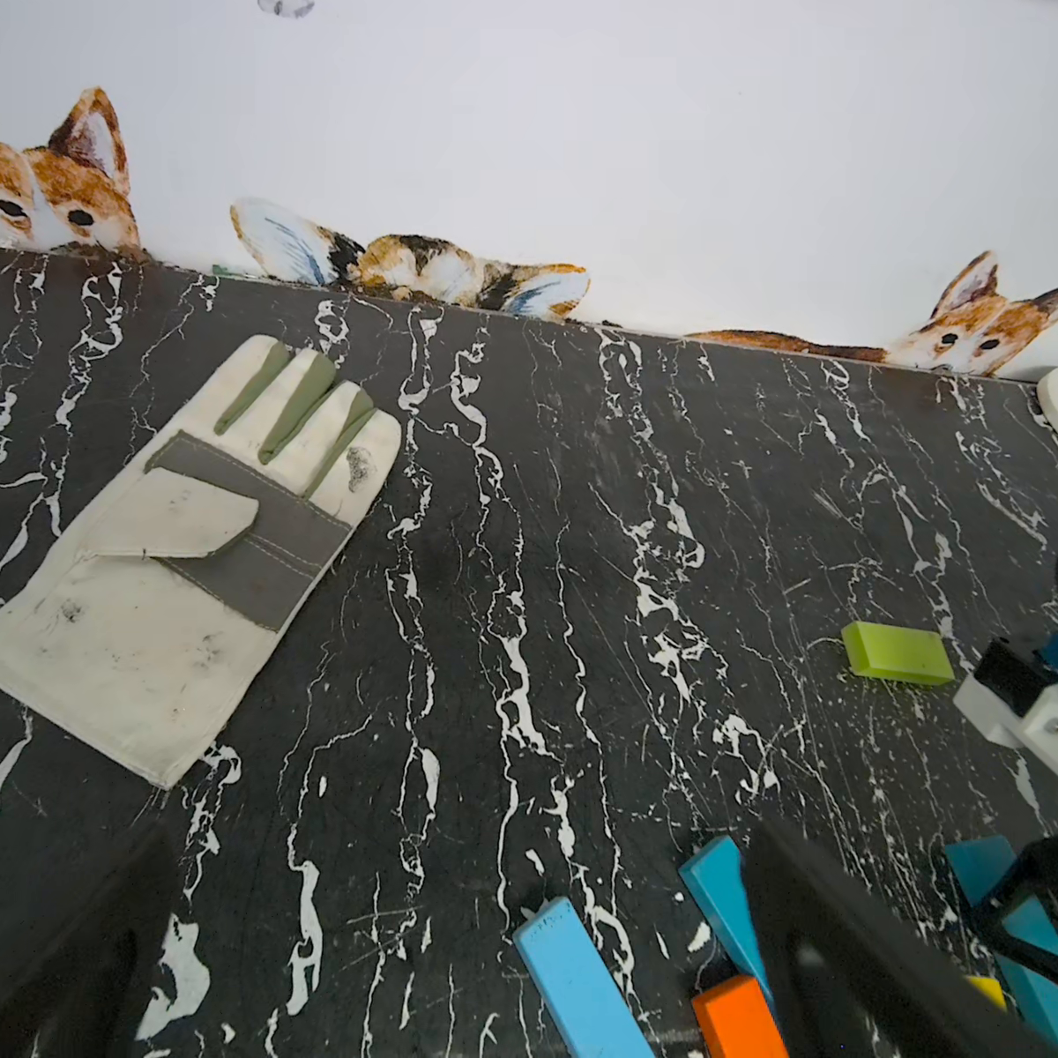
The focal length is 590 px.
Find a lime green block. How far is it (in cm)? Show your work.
Pixel: (894, 651)
Opposite edges: (846, 646), (948, 661)
Size in pixels = √((948 - 846)² + (661 - 646)²) = 103 px
Physical size ≈ 6.7 cm
Depth = focal length × physical size / size in pixels = 590 × 6.7 / 103 = 38.4 cm
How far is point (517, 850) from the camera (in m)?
0.290
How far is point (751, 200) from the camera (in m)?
0.455
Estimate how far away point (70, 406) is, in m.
0.370
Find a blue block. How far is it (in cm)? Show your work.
Pixel: (553, 942)
Opposite edges: (549, 1008), (610, 975)
Size in pixels = √((610 - 549)² + (1008 - 975)²) = 69 px
Physical size ≈ 3.0 cm
Depth = focal length × physical size / size in pixels = 590 × 3.0 / 69 = 25.7 cm
